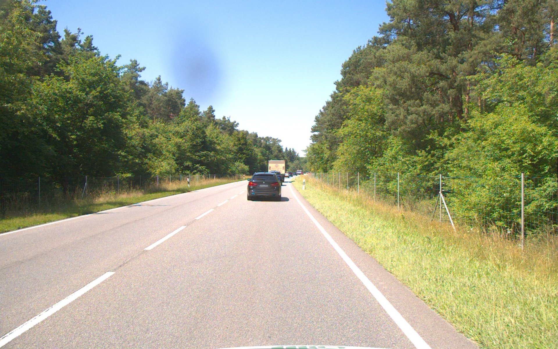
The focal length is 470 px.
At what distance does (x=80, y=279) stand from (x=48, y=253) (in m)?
2.57

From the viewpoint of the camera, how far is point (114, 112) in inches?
1209

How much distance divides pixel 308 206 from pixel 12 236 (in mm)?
12839

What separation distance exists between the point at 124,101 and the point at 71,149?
4835 millimetres

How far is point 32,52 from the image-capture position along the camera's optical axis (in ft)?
63.5

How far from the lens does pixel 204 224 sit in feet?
45.1

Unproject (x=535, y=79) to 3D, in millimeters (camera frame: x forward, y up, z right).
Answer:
(18583, 3488, 9985)

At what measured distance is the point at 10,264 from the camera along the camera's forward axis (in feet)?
25.3

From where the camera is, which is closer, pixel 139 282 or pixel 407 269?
pixel 139 282

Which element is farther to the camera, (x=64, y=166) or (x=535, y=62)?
(x=64, y=166)

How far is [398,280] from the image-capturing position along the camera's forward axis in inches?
267

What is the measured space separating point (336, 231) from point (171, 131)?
69.7 m

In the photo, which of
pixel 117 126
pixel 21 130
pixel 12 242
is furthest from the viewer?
pixel 117 126

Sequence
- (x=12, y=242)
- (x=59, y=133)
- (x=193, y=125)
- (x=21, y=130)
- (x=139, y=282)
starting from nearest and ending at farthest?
(x=139, y=282) → (x=12, y=242) → (x=21, y=130) → (x=59, y=133) → (x=193, y=125)

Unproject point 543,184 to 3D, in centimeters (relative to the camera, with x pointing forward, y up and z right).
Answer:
(1651, -44, 915)

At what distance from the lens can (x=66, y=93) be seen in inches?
1143

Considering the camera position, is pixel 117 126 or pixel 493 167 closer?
pixel 493 167

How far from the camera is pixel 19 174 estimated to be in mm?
22201

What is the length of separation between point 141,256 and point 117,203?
14.0m

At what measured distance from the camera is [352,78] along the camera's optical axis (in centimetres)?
6612

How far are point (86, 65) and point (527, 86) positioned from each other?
84.9 feet

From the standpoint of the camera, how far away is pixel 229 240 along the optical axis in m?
10.5

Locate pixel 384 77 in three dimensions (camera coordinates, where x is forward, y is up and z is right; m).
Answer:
(31.66, 6.03, 6.83)
